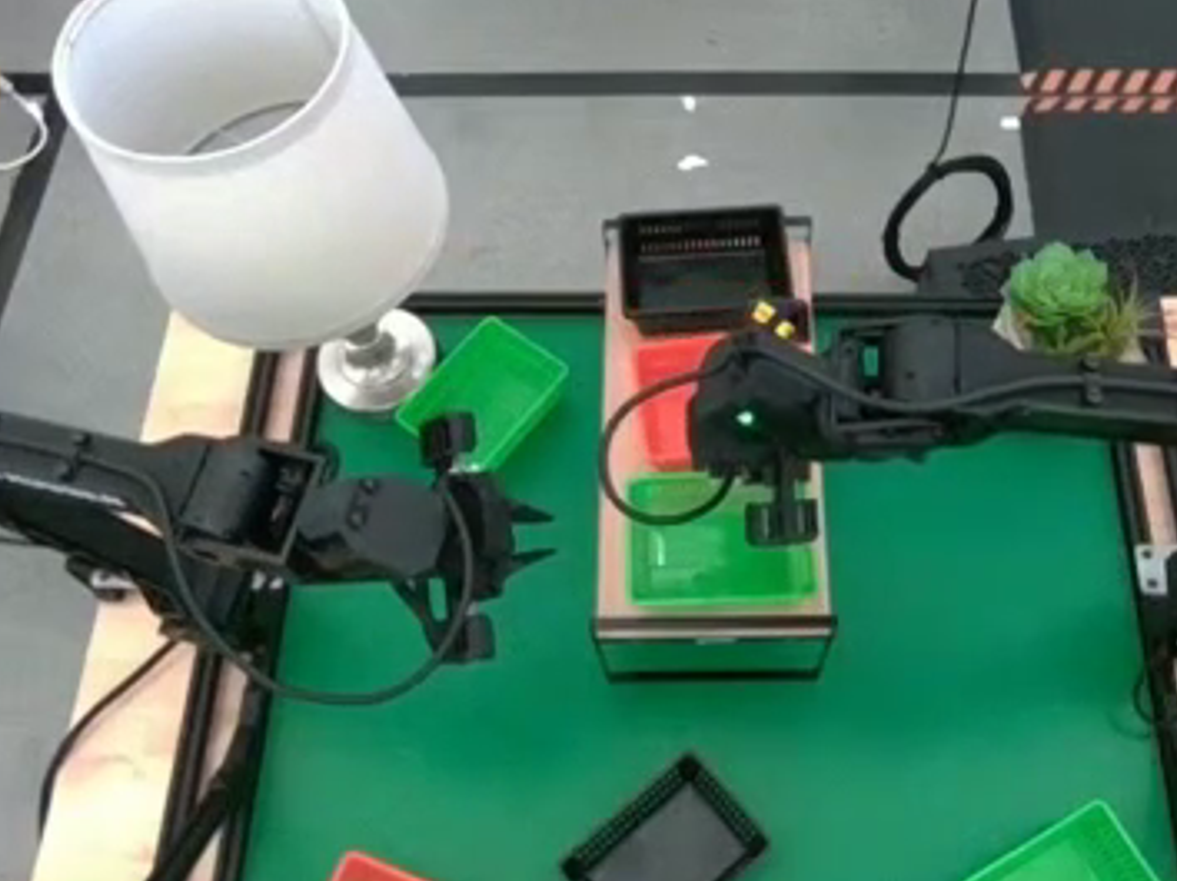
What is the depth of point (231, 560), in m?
0.66
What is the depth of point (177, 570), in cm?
88.6
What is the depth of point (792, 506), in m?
0.78
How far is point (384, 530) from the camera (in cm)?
63.4
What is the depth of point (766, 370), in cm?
63.4
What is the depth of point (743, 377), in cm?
64.1
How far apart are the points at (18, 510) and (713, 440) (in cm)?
51.2
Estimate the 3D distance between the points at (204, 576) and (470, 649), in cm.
29.7
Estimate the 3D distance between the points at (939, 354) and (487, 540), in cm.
31.4
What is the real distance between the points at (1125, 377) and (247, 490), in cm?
53.9
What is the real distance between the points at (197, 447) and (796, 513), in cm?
40.6
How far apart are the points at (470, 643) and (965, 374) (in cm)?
38.4
